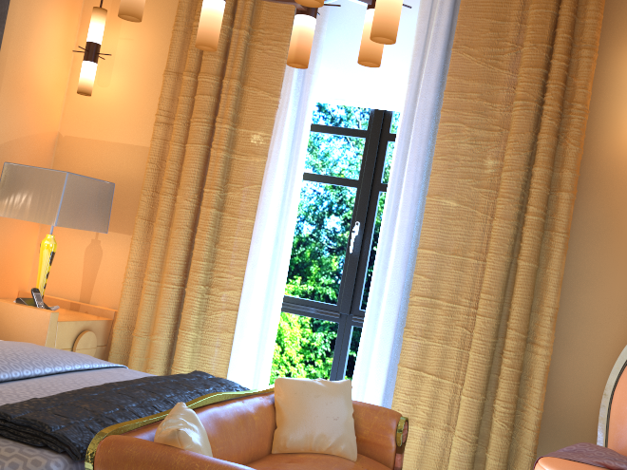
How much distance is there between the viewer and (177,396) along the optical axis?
3.24 metres

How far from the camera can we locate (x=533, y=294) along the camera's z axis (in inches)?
165

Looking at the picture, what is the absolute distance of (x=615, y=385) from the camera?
408 cm

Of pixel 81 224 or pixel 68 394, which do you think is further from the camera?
pixel 81 224

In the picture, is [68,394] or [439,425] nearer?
[68,394]

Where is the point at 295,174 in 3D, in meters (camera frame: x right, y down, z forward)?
(-0.10, -0.34, 4.72)

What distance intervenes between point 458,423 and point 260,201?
1.59 metres

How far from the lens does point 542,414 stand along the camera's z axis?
4.29 meters

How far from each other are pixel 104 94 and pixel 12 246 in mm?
1086

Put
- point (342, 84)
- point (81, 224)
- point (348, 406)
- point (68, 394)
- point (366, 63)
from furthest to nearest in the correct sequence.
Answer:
point (342, 84) > point (81, 224) > point (348, 406) > point (366, 63) > point (68, 394)

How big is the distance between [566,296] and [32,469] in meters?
2.83

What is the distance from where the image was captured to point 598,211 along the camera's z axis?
4271mm

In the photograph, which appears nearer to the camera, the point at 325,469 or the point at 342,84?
the point at 325,469

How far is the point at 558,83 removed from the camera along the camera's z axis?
13.7 ft

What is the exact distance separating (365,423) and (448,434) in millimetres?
812

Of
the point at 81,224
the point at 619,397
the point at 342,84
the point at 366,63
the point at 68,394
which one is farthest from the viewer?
the point at 342,84

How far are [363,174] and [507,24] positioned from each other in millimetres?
1191

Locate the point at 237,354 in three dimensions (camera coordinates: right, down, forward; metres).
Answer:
(-0.42, 0.66, 4.67)

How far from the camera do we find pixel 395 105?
16.0ft

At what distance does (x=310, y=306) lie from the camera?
16.4 feet

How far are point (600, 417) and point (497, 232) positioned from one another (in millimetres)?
1024

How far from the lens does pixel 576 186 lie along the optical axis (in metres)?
4.14

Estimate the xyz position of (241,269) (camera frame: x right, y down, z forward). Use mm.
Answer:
(-400, 190, 4725)
